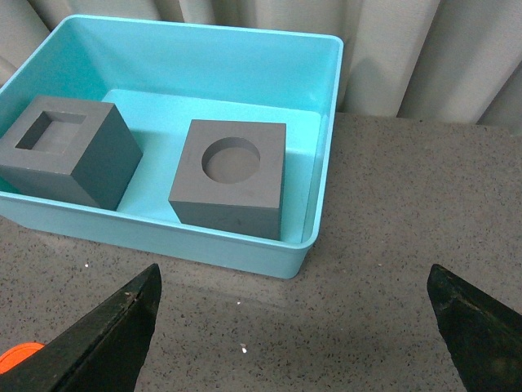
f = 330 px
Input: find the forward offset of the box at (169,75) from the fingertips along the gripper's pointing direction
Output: 36.1 cm
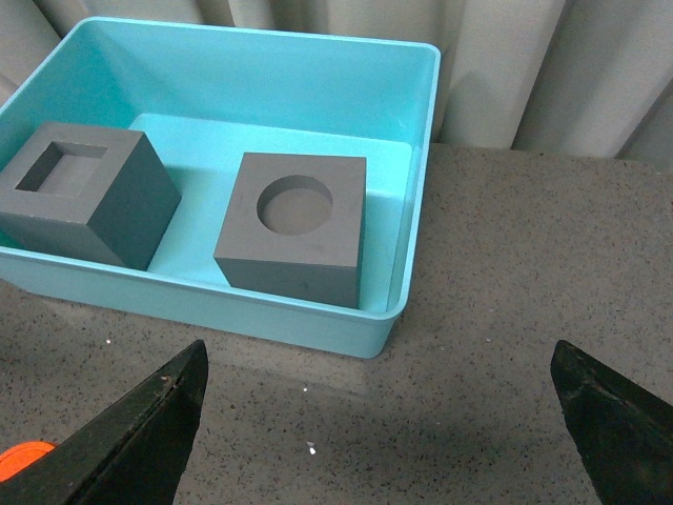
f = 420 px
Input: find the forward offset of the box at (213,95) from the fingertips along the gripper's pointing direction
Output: 36.0 cm
